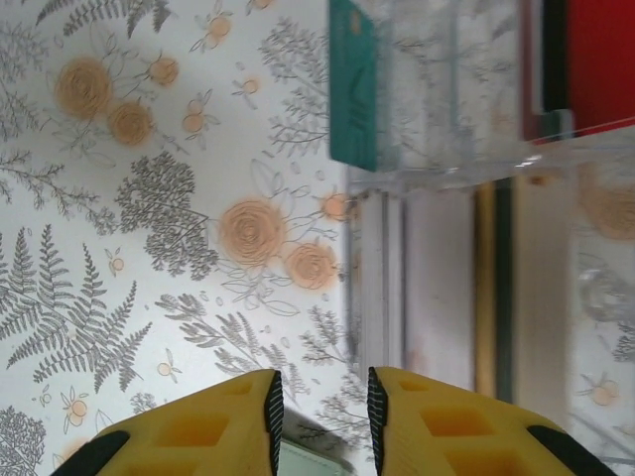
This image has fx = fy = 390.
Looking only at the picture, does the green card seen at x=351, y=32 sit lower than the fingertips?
no

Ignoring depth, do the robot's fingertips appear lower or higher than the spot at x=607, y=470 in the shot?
higher

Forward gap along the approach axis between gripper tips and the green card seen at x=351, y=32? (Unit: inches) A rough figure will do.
6

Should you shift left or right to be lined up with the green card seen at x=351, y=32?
right

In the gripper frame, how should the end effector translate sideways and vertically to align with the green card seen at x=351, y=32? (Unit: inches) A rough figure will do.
1 to the right / 3 up

